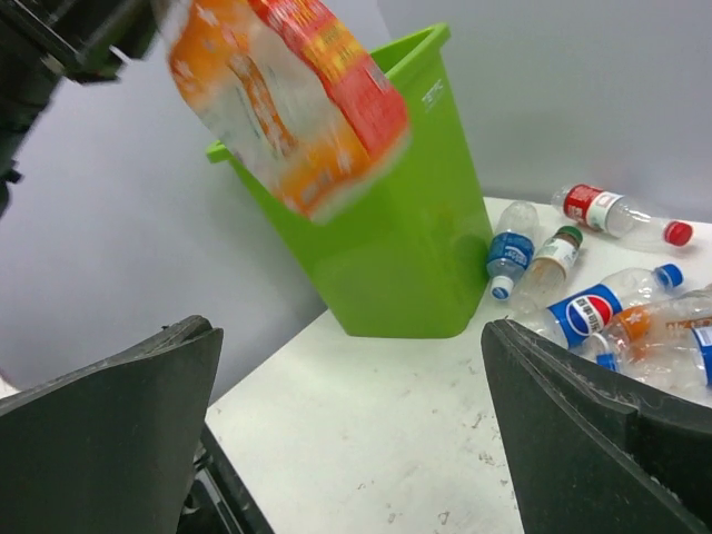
The camera is separated from the blue cap located at [669, 273] by 58.9 centimeters.
The camera is separated from the bottle located at [613, 214] by 70.5 centimeters.
The camera is separated from the tall lime-green plastic bin located at [391, 260] by 65.8 centimeters.
The bottle located at [613, 214] measures 5.8 centimeters across.
The estimated distance from the blue cap located at [669, 273] to the tall lime-green plastic bin located at [391, 260] is 34.6 centimeters.
